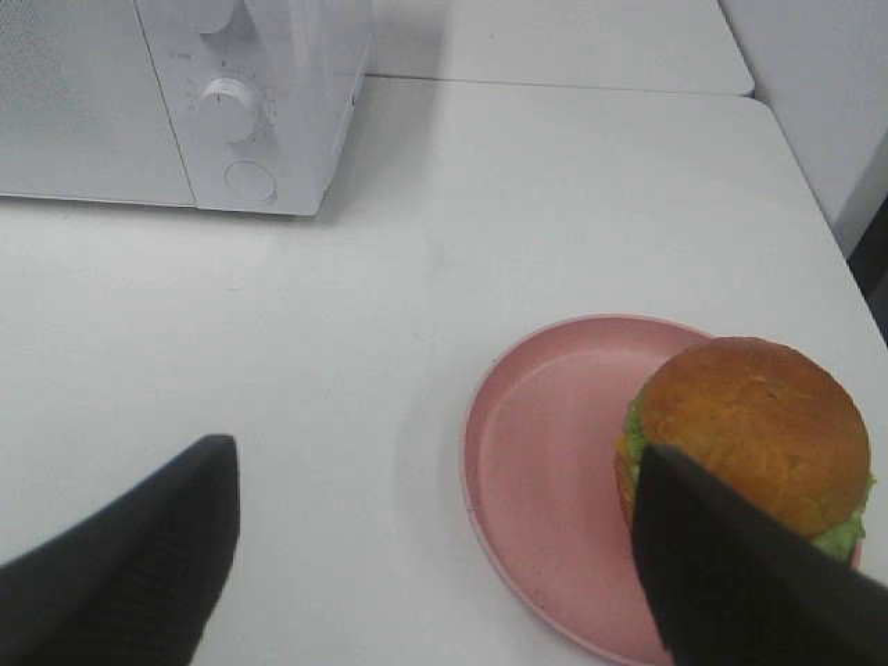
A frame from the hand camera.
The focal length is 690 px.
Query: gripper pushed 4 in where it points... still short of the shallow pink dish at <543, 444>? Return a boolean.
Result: true
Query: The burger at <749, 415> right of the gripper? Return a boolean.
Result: true
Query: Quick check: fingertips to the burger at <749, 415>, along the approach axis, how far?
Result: 16 cm
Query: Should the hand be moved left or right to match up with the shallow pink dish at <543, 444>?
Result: right
